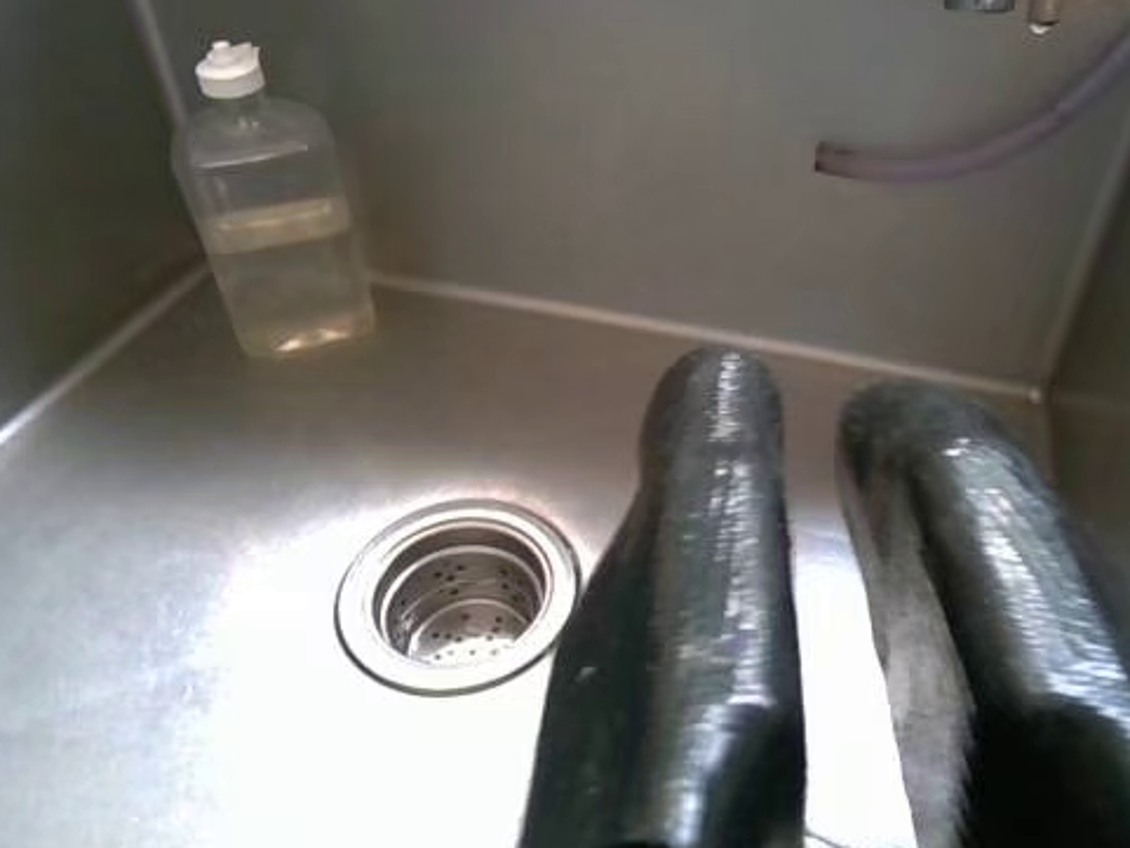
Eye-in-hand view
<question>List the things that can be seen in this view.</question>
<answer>A metal sink, a round drain with a strainer, a clear bottle with a white cap, a purplish tube, and two dark gripper fingers.</answer>
<question>Next: overall length of the bottle at (x=276, y=193). Use inches. Digits only.</question>
<answer>6.6</answer>
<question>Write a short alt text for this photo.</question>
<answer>Two dark gripper fingers reach into a metal sink with a drain and a clear bottle in the corner.</answer>
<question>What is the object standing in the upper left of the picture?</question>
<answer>A clear plastic bottle with a white cap</answer>
<question>Give me the width of the bottle at (x=276, y=193), please. Use inches. Digits only.</question>
<answer>3.1</answer>
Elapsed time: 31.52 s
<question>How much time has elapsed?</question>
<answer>The elapsed time is 31.52 s.</answer>
